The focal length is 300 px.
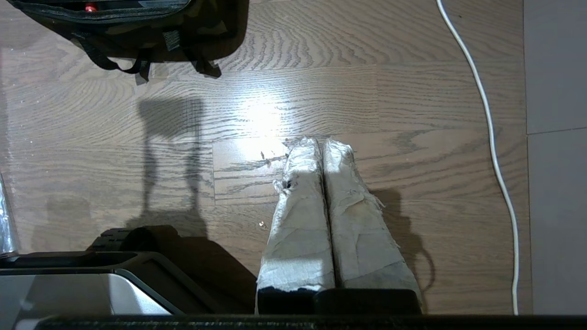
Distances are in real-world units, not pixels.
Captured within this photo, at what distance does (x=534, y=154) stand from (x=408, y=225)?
10.27 inches

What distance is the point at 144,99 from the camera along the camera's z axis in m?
0.589

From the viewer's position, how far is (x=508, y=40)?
54.7cm

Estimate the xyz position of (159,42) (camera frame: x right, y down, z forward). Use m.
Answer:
(-0.239, -0.223, 0.522)

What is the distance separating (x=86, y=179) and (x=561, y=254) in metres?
0.889

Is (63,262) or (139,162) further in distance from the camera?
(139,162)

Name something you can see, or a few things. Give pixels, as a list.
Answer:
- white cable (493, 151)

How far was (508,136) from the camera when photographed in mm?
552

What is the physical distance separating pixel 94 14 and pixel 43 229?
1.494 ft

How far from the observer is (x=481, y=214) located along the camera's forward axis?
56.0cm

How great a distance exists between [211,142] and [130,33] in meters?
0.224

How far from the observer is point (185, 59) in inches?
22.95

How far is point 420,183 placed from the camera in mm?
562

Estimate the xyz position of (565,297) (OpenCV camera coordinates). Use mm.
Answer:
(458, 218, 497)

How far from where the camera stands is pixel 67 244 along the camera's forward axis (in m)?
0.605

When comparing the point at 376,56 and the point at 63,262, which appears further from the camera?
the point at 376,56

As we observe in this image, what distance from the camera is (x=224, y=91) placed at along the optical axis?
58.0cm
